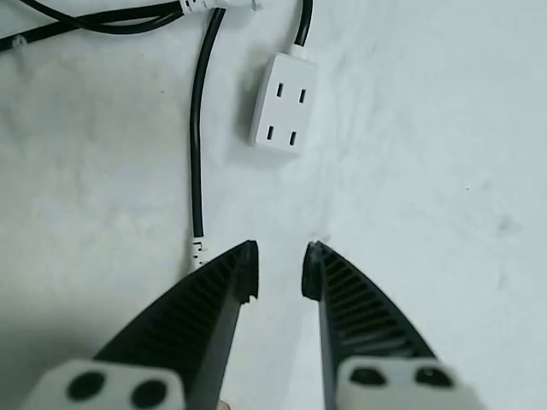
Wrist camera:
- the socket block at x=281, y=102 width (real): 2.8 centimetres
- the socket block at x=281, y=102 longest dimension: 4.6 centimetres
